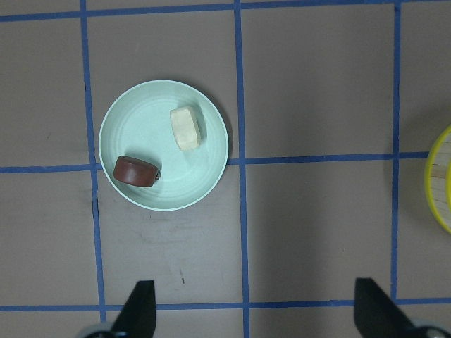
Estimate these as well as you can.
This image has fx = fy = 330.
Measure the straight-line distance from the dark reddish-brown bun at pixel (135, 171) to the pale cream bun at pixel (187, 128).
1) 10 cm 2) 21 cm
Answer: 1) 10 cm
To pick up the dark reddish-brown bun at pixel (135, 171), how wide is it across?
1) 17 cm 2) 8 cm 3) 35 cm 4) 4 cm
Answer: 4) 4 cm
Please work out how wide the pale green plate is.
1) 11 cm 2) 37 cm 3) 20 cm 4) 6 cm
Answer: 3) 20 cm
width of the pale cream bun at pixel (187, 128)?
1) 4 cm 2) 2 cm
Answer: 1) 4 cm
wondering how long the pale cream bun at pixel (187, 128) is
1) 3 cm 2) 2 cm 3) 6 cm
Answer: 3) 6 cm
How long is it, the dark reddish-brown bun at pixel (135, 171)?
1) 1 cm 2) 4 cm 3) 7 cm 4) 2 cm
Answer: 3) 7 cm
